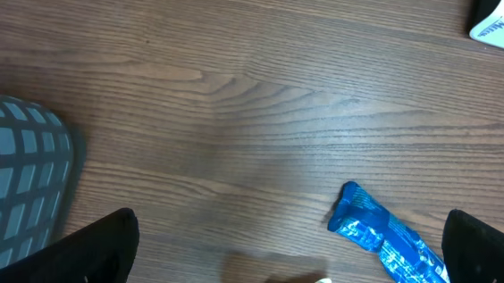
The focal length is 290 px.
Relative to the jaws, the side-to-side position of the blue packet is 8.2 centimetres to the right.
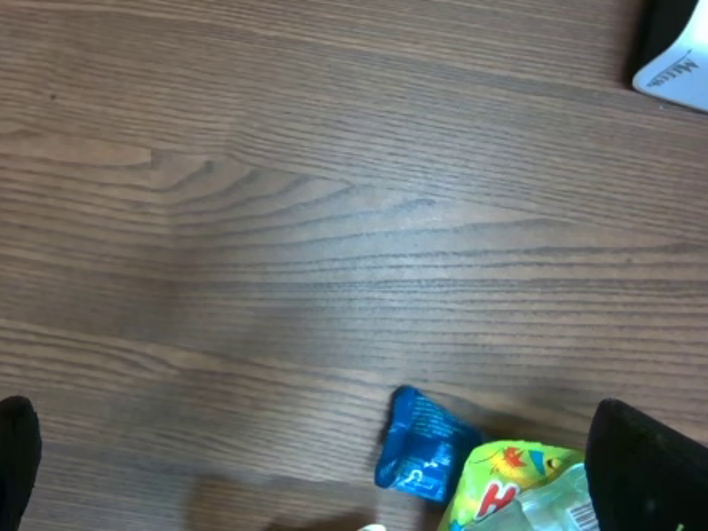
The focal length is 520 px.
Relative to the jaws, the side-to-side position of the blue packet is 7.5 centimetres to the right.
